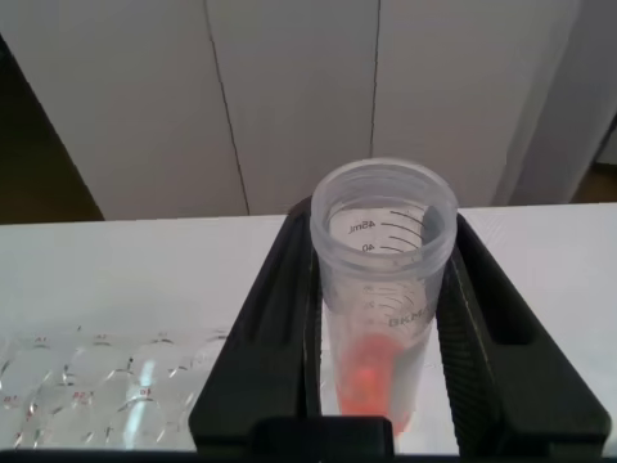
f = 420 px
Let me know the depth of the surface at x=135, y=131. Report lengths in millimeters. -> 1108 mm
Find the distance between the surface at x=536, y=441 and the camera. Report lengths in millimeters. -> 61 mm
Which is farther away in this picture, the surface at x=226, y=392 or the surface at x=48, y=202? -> the surface at x=48, y=202
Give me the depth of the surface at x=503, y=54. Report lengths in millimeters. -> 804 mm
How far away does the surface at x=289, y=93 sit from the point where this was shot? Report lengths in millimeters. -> 1106 mm
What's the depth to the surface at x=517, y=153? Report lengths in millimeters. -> 929 mm
